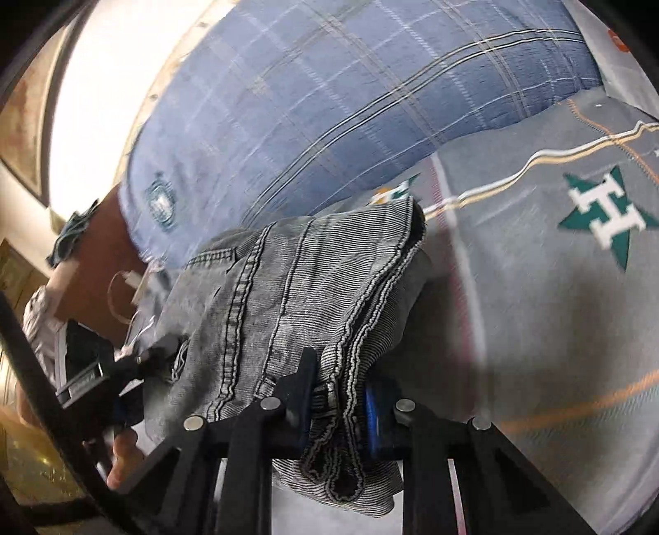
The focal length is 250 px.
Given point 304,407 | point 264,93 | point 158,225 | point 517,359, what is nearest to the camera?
point 304,407

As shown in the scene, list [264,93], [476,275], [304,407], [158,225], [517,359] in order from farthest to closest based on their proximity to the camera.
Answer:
[158,225], [264,93], [476,275], [517,359], [304,407]

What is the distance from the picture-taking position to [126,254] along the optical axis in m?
0.625

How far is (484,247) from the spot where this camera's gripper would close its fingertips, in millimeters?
135

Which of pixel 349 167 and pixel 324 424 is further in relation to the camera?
pixel 349 167

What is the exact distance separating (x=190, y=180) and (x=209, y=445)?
0.546 m

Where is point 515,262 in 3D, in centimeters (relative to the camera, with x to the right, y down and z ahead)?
(12.6, -1.7, 14.1)

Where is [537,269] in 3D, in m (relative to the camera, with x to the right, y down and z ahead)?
(0.136, -0.012, 0.128)

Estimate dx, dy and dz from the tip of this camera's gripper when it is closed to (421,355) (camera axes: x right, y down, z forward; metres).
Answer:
(0.061, 0.011, 0.038)

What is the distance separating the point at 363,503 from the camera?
7.8 cm

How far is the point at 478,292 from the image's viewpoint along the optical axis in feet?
0.518

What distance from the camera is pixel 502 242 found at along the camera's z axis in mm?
154

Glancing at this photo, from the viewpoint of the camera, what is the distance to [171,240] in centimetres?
56.4

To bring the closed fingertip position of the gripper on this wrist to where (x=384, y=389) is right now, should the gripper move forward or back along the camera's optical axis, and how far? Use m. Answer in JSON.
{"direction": "back", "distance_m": 0.041}

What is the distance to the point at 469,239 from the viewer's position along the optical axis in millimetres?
177

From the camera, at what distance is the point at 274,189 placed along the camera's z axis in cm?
42.4

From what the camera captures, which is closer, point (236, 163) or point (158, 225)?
point (236, 163)

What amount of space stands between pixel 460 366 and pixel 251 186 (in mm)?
440

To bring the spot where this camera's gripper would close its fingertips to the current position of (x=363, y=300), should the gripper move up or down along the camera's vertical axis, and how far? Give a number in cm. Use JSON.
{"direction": "up", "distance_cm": 3.1}

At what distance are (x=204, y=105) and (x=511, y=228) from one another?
51.3 centimetres

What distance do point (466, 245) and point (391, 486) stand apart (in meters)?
0.171

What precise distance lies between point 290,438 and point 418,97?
400 mm

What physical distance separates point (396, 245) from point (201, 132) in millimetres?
471

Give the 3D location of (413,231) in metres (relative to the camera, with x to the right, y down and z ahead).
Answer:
(0.042, -0.030, 0.128)

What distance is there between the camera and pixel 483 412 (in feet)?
0.400

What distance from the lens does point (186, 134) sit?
377 millimetres

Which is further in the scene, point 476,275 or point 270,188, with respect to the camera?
point 270,188
